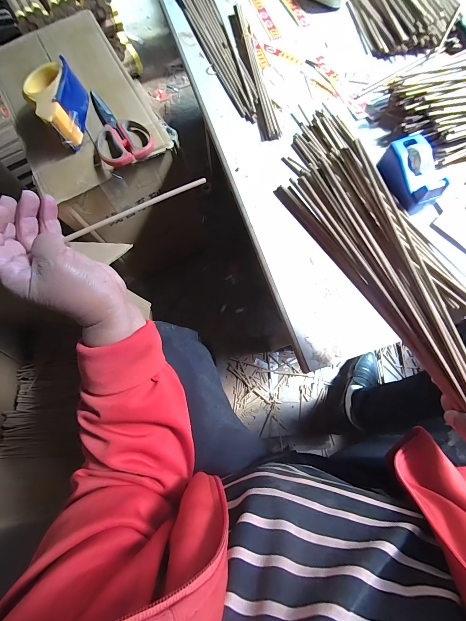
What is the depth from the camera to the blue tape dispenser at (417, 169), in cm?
39.0
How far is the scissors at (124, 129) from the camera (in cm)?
49.0
